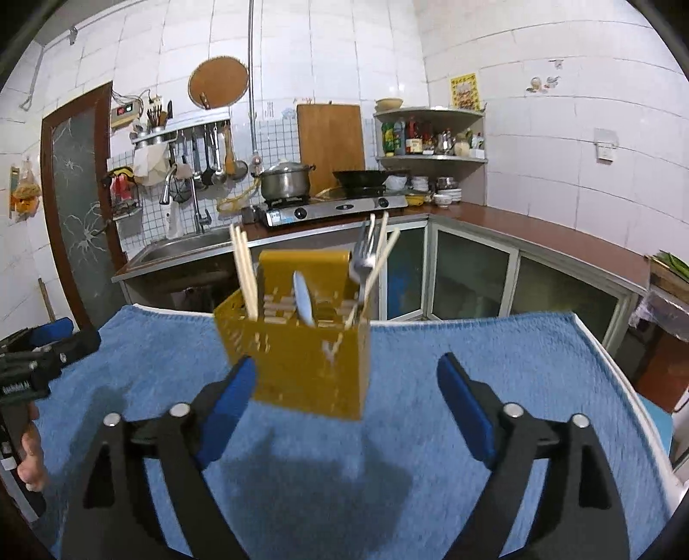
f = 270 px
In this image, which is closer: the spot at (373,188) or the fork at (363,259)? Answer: fork at (363,259)
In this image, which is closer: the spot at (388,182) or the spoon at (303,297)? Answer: spoon at (303,297)
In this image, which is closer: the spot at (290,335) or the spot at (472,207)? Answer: spot at (290,335)
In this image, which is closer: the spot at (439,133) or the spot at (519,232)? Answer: spot at (519,232)
